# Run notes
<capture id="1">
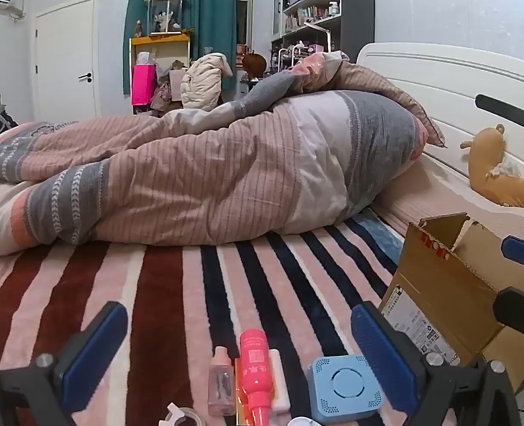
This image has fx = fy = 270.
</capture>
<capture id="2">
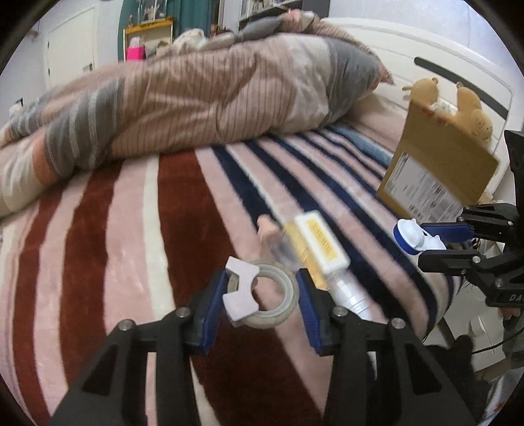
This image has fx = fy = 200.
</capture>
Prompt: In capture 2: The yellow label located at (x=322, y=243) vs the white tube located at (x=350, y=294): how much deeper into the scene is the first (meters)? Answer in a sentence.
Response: That's about 0.047 m.

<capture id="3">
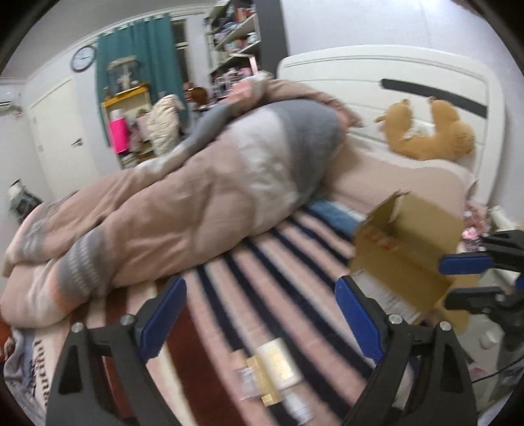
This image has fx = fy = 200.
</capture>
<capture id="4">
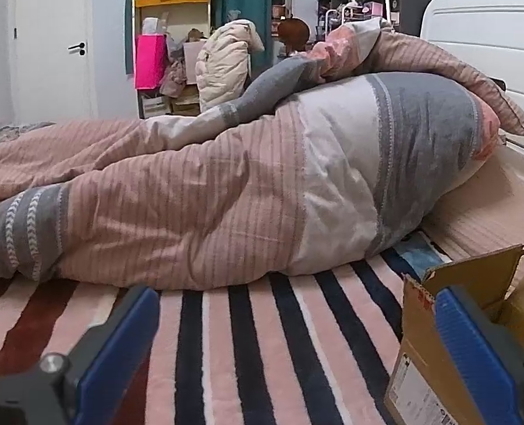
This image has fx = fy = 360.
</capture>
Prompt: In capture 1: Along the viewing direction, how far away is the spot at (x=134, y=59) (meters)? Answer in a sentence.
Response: The camera is 2.161 m from the spot at (x=134, y=59).

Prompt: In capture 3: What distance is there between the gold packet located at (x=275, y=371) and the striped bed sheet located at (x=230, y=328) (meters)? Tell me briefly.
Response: Around 0.115 m, point to point.

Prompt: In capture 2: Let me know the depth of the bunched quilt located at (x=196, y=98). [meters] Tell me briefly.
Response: Depth: 0.325 m.

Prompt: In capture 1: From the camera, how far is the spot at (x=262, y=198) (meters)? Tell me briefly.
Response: Somewhere near 0.484 m.

